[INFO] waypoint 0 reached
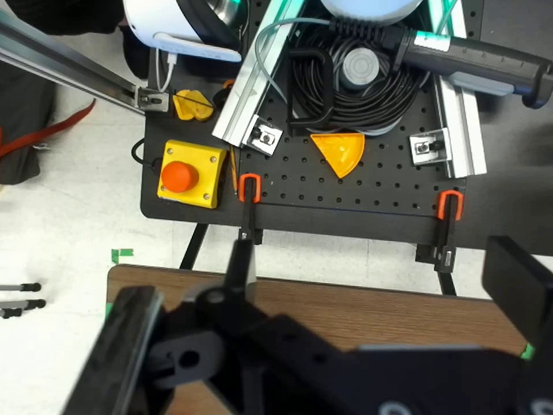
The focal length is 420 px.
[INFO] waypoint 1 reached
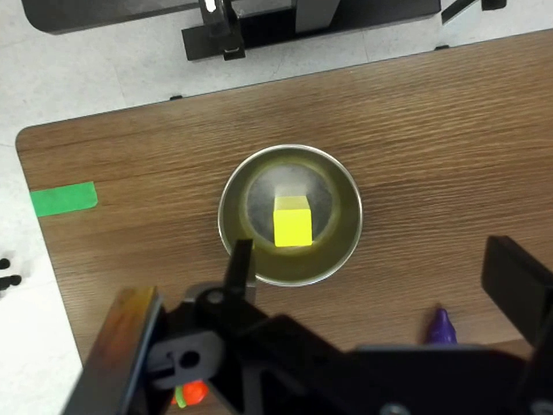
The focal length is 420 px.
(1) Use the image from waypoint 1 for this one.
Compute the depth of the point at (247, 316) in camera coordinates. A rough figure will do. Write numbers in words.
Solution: one hundred four millimetres
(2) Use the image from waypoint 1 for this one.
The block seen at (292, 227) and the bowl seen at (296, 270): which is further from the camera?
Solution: the bowl
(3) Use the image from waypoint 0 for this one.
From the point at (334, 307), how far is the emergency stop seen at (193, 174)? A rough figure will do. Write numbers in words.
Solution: two hundred seventy millimetres
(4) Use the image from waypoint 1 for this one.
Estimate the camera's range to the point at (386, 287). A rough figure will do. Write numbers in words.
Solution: four hundred five millimetres
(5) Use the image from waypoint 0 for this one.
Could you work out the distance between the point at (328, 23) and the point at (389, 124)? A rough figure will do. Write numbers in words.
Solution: one hundred fifty-two millimetres
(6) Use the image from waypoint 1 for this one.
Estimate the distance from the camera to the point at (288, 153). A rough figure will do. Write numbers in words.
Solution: three hundred fifty-nine millimetres
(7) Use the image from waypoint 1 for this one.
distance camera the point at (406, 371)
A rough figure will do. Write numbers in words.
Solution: eighty-seven millimetres
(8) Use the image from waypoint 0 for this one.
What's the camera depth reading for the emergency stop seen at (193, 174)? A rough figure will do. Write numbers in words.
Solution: five hundred seventy-eight millimetres
